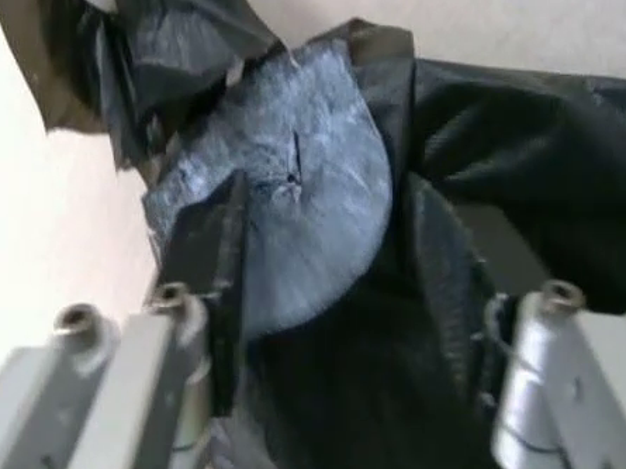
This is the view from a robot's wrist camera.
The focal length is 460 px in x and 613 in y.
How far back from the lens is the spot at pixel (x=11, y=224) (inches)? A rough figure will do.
9 in
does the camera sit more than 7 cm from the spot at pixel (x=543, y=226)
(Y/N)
Y
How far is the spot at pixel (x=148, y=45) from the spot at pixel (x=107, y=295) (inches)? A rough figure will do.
5 in
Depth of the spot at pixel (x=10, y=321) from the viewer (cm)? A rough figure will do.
25 cm
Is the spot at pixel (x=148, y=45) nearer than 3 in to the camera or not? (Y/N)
N
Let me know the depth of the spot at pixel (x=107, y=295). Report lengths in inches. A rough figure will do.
9 in
